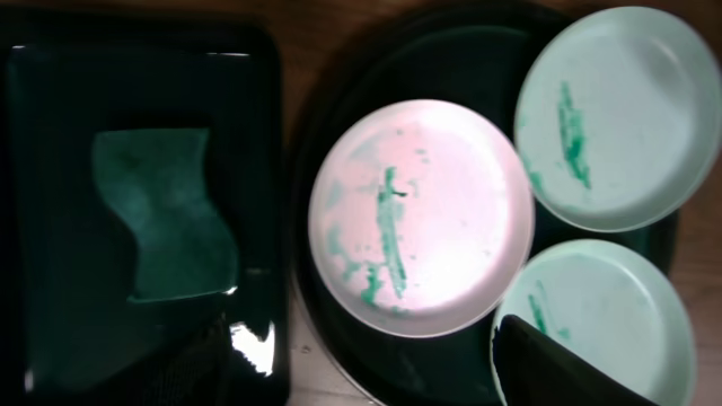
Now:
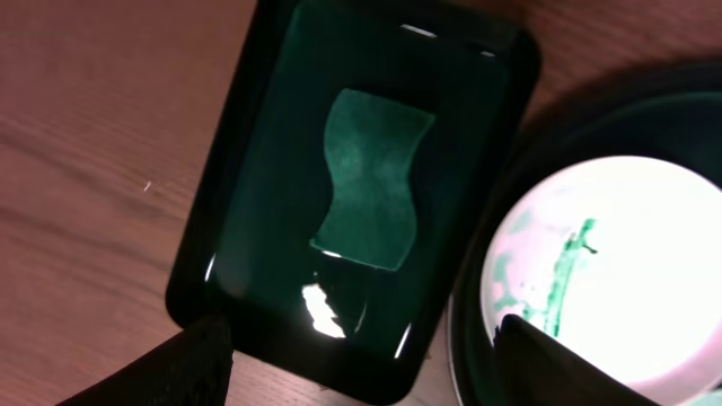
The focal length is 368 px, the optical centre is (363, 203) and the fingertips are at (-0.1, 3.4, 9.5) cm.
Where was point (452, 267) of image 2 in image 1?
[284, 262]
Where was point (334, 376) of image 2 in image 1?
out of view
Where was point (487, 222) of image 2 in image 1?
[297, 212]
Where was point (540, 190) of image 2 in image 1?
[333, 160]
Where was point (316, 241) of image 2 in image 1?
[136, 296]
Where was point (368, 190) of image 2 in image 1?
[167, 223]
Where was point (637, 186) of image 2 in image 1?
[411, 127]
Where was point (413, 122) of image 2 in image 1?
[185, 142]
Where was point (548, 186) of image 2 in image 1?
[339, 154]
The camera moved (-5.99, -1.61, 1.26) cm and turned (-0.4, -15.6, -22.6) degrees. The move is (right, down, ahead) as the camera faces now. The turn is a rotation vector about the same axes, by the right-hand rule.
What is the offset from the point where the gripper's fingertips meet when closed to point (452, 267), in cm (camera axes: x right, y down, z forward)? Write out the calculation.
Match in image 1: (284, 262)
Lens distortion: small
Without the rotation = (284, 262) rotated by (0.4, 15.6, 22.6) degrees = (367, 243)
Disparity in x = 367 − 452 = -85 px
Pixels from centre = 367 − 363 = 4 px
Depth = (focal length × move right − pixels from centre × move ahead) / disparity = (368 × (-5.99) − 4 × 1.26) / (-85) = (-2204.32 − 5.04) / (-85) = -2209.36 / (-85) = 26.0 cm
Right of the camera = (x − centre x) × depth / focal length = (452 − 363) × 26.0 / 368 = 6.3 cm
Down from the camera = (y − centre y) × depth / focal length = (267 − 203) × 26.0 / 368 = 4.5 cm
Offset = (right, down, depth) − fingertips = (6.3, 4.5, 26.0) − (-0.1, 3.4, 9.5) = (6.4, 1.1, 16.5) cm
Is that point where the fingertips would close? no
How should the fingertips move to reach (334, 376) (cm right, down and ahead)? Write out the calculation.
Match in image 1: out of view, so can't triangulate
Depth ≈ 27.8 cm
Right of the camera = (x − centre x) × depth / focal length = (334 − 363) × 27.8 / 368 = -2.2 cm
Down from the camera = (y − centre y) × depth / focal length = (376 − 203) × 27.8 / 368 = 13.1 cm
Offset = (right, down, depth) − fingertips = (-2.2, 13.1, 27.8) − (-0.1, 3.4, 9.5) = (-2.1, 9.7, 18.3) cm
Is that point where the fingertips would close? no
